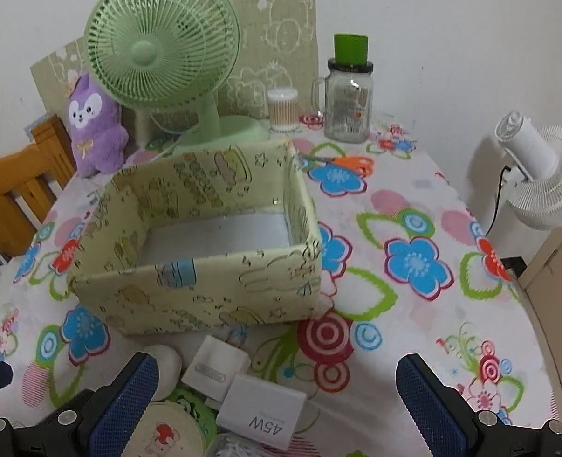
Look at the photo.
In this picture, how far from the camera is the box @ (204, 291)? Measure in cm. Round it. 19 cm
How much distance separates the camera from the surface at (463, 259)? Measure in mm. 286 mm
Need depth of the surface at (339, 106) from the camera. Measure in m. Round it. 0.43 m
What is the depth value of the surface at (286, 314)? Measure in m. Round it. 0.23 m
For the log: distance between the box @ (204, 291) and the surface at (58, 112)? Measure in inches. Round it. 25 in
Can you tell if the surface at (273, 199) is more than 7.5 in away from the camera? Yep
